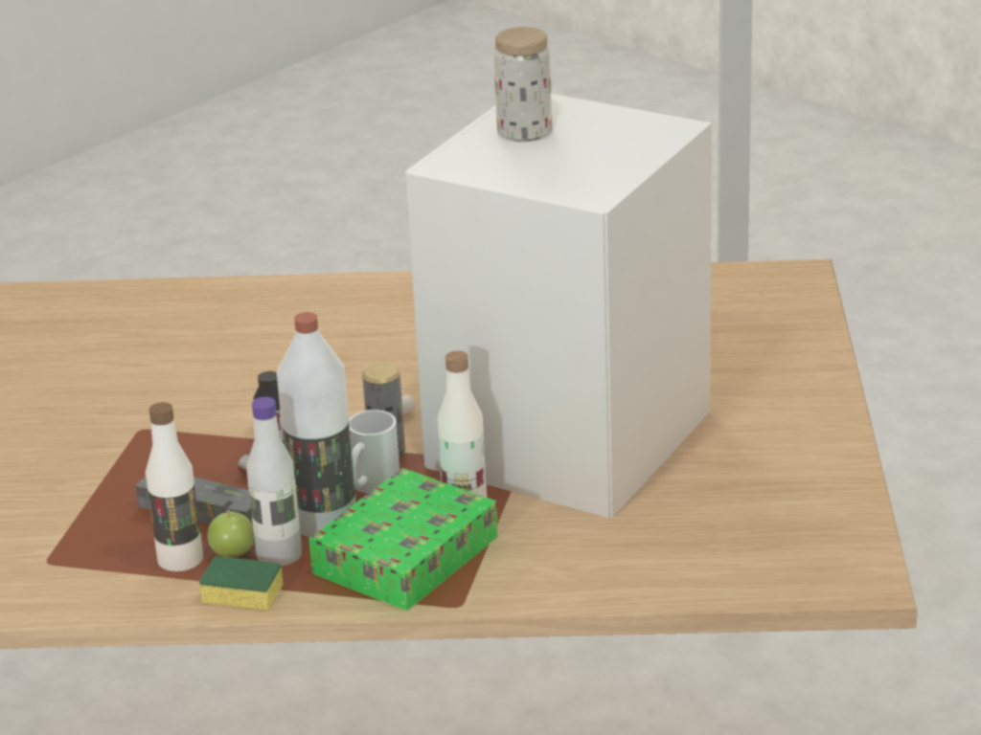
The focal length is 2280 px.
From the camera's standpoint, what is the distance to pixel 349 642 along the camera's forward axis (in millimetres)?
4076

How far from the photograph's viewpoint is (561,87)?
6244mm

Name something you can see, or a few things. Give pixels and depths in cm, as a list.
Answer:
- sponge (240, 583): 290.0 cm

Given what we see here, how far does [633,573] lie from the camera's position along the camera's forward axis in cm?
294.2

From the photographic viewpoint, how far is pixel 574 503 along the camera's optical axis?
3.077 m

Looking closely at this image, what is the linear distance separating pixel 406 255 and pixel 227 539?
2476mm

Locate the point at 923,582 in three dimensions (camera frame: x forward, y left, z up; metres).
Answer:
(4.163, -0.789, -0.392)

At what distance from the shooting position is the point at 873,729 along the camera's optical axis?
12.480ft

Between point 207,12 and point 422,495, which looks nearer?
point 422,495

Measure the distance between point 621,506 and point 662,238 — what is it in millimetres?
368

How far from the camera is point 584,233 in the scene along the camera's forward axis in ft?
9.388

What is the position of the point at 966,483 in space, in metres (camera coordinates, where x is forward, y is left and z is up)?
(4.442, -0.926, -0.226)

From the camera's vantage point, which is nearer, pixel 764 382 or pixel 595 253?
pixel 595 253

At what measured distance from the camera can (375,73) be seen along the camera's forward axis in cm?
639.0

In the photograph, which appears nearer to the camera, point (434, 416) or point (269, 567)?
point (269, 567)

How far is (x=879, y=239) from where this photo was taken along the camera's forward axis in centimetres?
536.7

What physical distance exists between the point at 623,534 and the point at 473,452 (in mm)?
226

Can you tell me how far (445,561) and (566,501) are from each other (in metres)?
0.227
